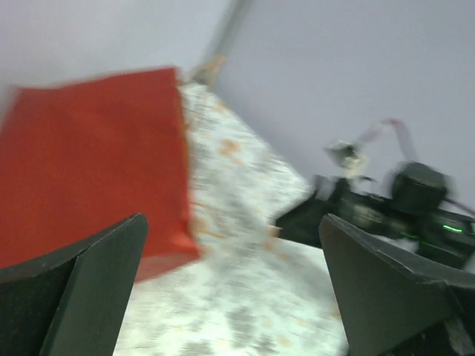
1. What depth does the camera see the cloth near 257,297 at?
Maybe 21.3 inches.
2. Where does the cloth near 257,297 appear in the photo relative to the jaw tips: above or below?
The cloth near 257,297 appears below the jaw tips in the photo.
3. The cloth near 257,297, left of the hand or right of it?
It's right for the cloth near 257,297.
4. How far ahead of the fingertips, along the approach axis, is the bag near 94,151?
That'd be 6.0 inches.
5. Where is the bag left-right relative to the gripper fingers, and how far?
Looks like 6.2 inches left.
